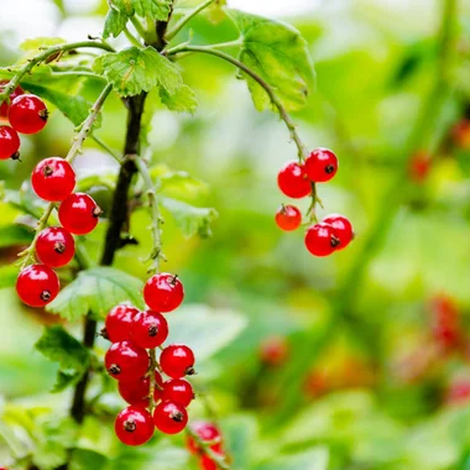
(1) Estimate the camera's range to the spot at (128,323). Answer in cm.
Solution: About 24.7 cm
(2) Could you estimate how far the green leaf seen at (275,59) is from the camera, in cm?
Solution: About 26.7 cm
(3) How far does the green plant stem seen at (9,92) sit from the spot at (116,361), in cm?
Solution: About 6.2 cm
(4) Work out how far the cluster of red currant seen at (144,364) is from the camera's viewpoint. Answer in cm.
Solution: About 24.7 cm
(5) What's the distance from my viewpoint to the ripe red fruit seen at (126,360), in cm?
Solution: About 24.4 cm
